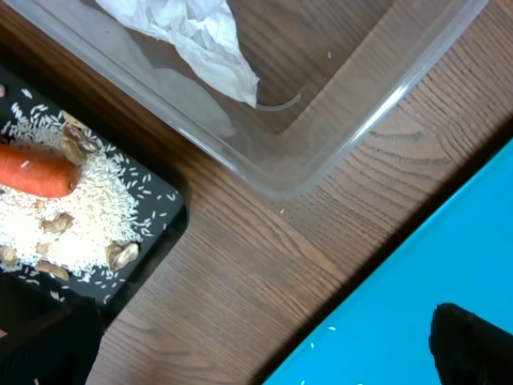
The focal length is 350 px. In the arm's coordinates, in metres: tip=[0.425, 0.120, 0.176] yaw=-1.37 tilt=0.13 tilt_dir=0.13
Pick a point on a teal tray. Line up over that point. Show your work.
Teal tray: at (504, 256)
Spot straight below the gripper: (264, 162)
Error right in the picture ≈ 0.201 m
Error up in the picture ≈ -0.078 m
Picture right, in the arm's axes = (cos(yaw), sin(yaw)) = (cos(-1.37), sin(-1.37)) = (0.199, -0.980)
Picture up, in the arm's axes = (-sin(yaw), cos(yaw)) = (0.980, 0.199)
Move = error right · picture right + error up · picture up = 0.201 · (0.199, -0.980) + (-0.078) · (0.980, 0.199) = (-0.036, -0.213) m
New position = tip + move = (0.425, 0.120) + (-0.036, -0.213) = (0.389, -0.093) m
Length of the move = √((-0.036)² + (-0.213)²) = 0.216 m
Lined up already (within 0.02 m)? 0.216 ≥ 0.02, so no
